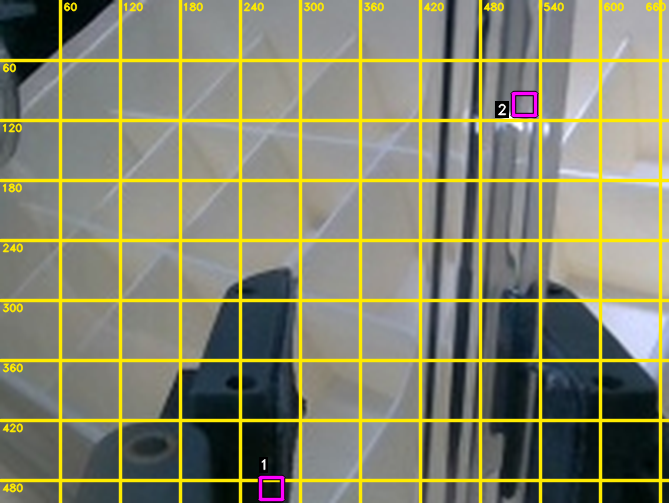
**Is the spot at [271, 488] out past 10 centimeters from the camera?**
no

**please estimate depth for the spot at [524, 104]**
7 centimeters

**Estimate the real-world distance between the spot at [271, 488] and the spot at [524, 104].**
5 centimeters

